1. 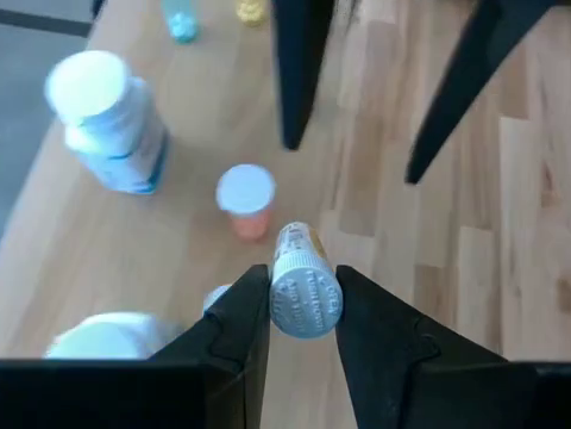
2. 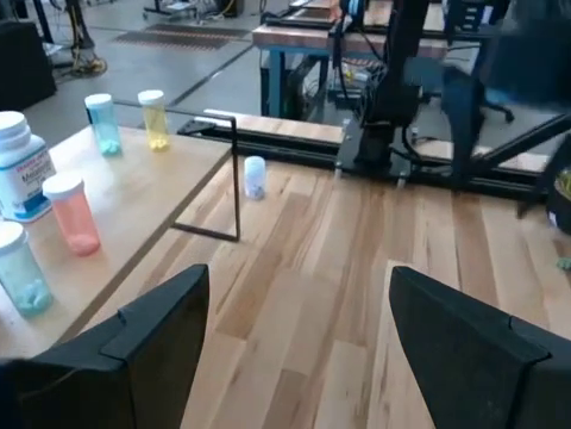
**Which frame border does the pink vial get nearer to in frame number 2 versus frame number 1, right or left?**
left

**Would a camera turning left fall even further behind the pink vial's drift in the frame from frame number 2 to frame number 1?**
yes

